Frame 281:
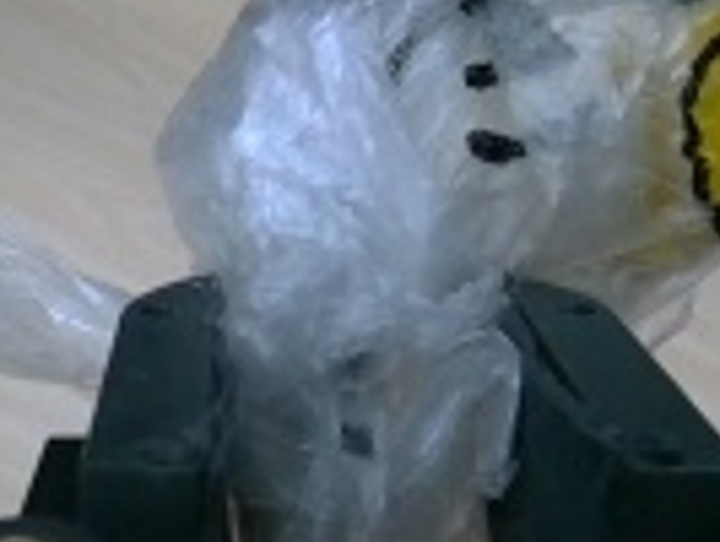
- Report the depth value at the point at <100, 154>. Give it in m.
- 0.404 m
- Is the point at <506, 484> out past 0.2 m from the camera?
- no
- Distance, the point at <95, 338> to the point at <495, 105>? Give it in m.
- 0.069 m
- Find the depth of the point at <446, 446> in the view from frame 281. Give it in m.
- 0.094 m
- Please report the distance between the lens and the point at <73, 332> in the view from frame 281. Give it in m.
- 0.158 m
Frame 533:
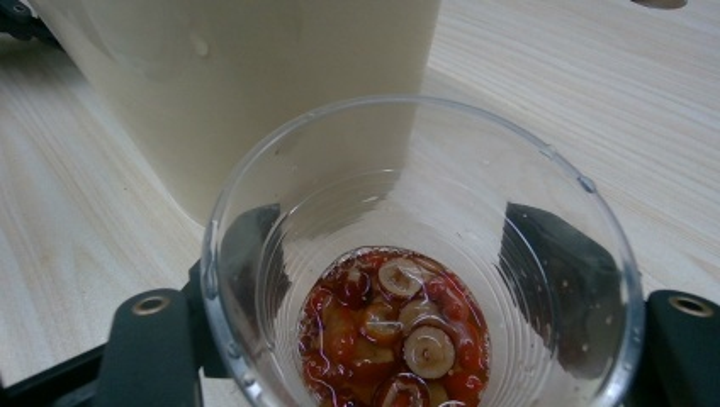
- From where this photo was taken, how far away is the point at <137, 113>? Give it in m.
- 0.118 m
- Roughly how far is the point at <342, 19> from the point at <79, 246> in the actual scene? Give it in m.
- 0.159 m
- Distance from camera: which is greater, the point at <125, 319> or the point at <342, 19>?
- the point at <342, 19>
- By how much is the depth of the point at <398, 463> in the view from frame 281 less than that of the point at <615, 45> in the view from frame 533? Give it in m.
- 0.178 m
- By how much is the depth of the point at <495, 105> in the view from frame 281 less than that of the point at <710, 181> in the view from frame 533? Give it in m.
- 0.076 m
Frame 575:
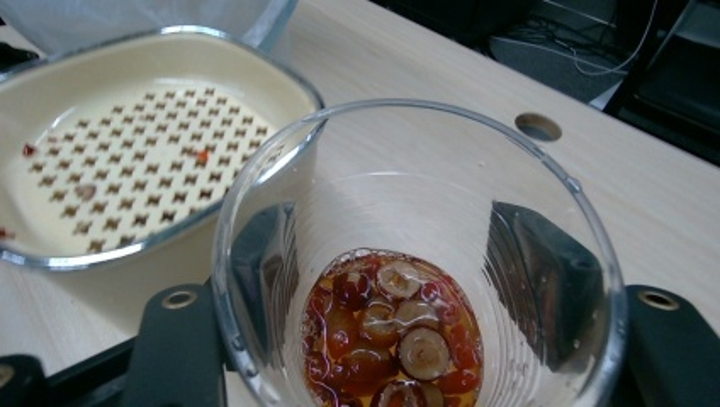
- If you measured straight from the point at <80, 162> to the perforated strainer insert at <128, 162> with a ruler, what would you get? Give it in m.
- 0.022 m
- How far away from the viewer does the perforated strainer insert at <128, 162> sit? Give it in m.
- 0.181 m
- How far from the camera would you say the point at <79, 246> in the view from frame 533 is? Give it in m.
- 0.169 m
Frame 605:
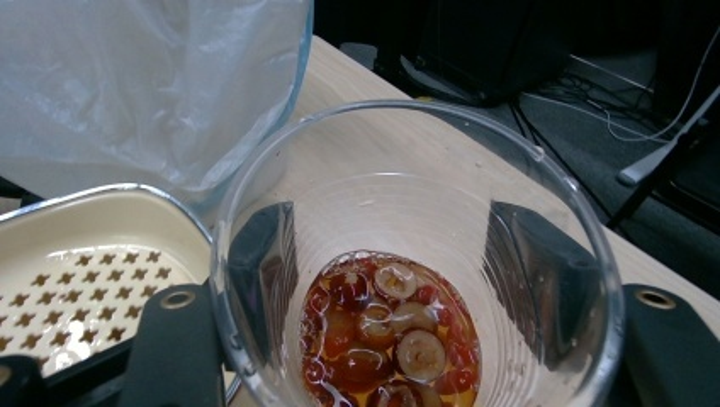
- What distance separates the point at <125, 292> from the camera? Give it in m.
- 0.180 m
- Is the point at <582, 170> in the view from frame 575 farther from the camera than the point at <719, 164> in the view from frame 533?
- yes
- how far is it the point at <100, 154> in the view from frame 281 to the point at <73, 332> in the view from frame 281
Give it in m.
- 0.256 m
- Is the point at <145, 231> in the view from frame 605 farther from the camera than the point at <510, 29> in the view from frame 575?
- no
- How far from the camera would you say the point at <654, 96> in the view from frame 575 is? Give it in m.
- 0.868 m
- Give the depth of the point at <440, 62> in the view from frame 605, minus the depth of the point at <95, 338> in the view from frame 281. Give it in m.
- 1.580 m
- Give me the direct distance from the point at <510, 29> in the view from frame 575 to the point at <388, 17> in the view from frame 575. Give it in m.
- 1.704 m
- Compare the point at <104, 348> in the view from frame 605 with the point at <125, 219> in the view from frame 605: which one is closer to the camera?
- the point at <104, 348> in the view from frame 605
